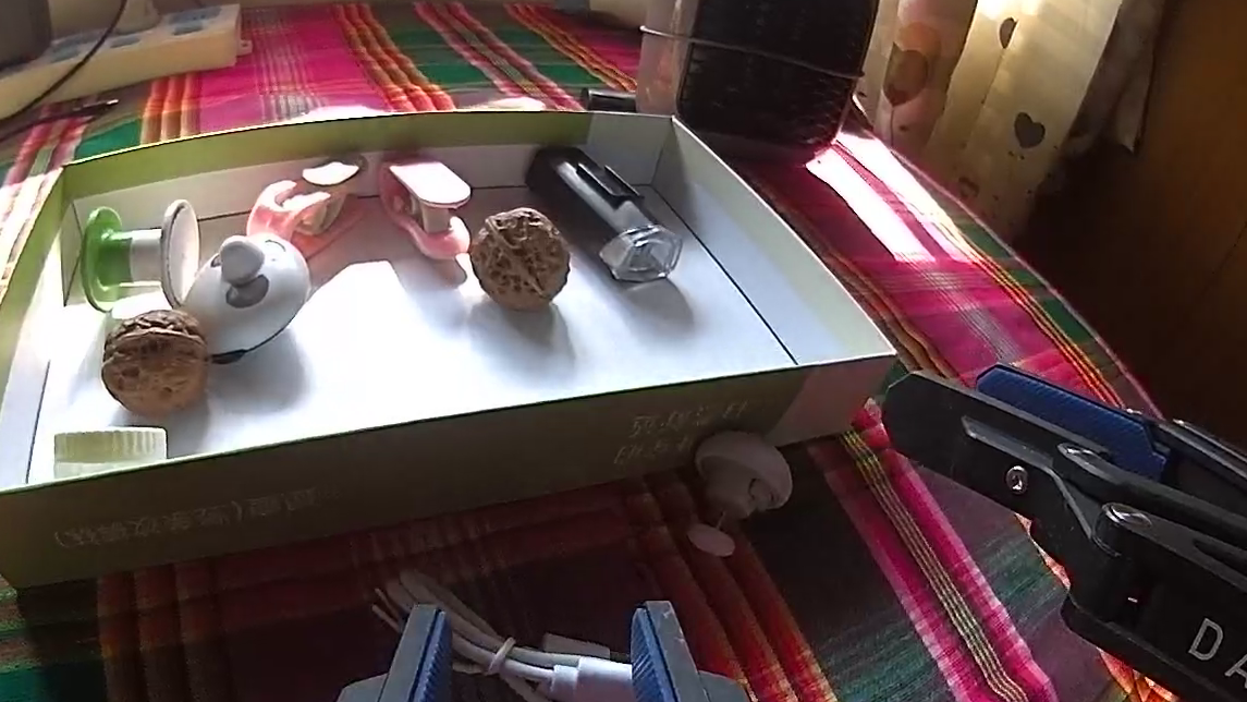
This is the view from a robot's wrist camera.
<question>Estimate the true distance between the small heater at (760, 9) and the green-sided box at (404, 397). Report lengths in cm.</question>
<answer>About 24.6 centimeters</answer>
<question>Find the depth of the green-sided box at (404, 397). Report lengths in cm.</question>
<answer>About 17.7 centimeters</answer>
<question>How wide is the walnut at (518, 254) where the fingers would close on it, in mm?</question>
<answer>About 28 millimeters</answer>
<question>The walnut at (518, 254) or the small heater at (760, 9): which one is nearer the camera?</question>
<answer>The walnut</answer>
